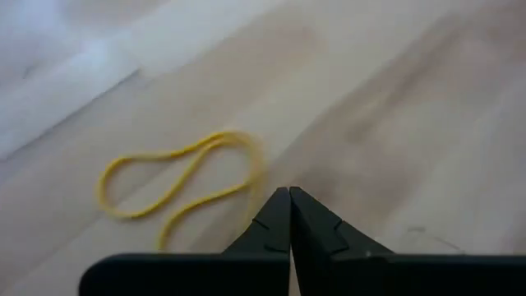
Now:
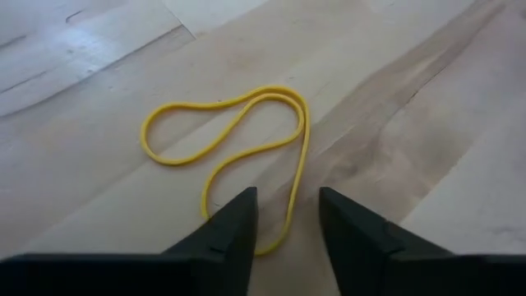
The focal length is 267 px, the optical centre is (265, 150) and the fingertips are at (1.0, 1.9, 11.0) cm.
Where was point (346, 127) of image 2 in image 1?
[300, 166]
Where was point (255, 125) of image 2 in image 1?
[209, 171]
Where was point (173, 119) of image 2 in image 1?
[129, 171]
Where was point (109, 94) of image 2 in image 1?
[66, 151]
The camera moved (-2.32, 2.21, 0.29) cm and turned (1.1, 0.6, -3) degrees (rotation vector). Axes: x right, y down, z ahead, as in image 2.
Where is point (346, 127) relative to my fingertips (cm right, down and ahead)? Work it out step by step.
Same point in image 1: (300, 166)
Lens distortion: small
Without the rotation = (300, 166) rotated by (-1.1, -0.6, 3) degrees = (296, 173)
Shift in x = 296 - 346 = -50 px
Pixels from centre = 296 - 265 = 31 px
Depth = (focal length * move right - pixels from centre * move ahead) / shift = (267 * (-2.32) - 31 * 0.29) / (-50) = (-619.44 - 8.99) / (-50) = -628.43 / (-50) = 12.6 cm
Right of the camera = (x - centre x) * depth / focal length = (346 - 265) * 12.6 / 267 = 3.8 cm
Down from the camera = (y - centre y) * depth / focal length = (127 - 150) * 12.6 / 267 = -1.1 cm
From the fingertips = (right, down, depth) - fingertips = (3.8, -1.1, 12.6) - (1.0, 1.9, 11.0) = (2.8, -3.0, 1.6) cm
Between the fingers? no
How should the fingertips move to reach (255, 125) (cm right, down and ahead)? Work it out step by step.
Same point in image 1: (209, 171)
Lens distortion: small
Without the rotation = (209, 171) rotated by (-1.1, -0.6, 3) degrees = (205, 173)
Shift in x = 205 - 255 = -50 px
Pixels from centre = 205 - 265 = -60 px
Depth = (focal length * move right - pixels from centre * move ahead) / shift = (267 * (-2.32) - (-60) * 0.29) / (-50) = (-619.44 - (-17.4)) / (-50) = -602.04 / (-50) = 12.0 cm
Right of the camera = (x - centre x) * depth / focal length = (255 - 265) * 12.0 / 267 = -0.4 cm
Down from the camera = (y - centre y) * depth / focal length = (125 - 150) * 12.0 / 267 = -1.1 cm
From the fingertips = (right, down, depth) - fingertips = (-0.4, -1.1, 12.0) - (1.0, 1.9, 11.0) = (-1.4, -3.0, 1.0) cm
Between the fingers? no
